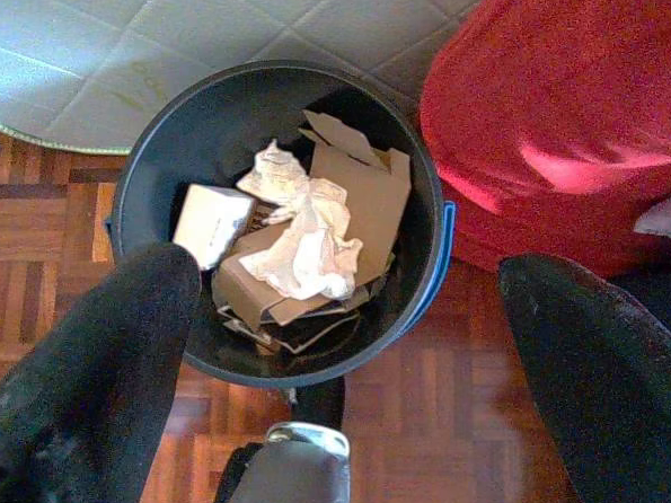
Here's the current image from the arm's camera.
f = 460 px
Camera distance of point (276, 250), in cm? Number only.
49.7
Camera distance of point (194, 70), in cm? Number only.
45.7
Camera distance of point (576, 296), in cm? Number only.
7.4
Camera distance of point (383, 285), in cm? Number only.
47.3
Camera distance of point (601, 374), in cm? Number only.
7.0
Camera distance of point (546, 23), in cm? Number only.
20.4
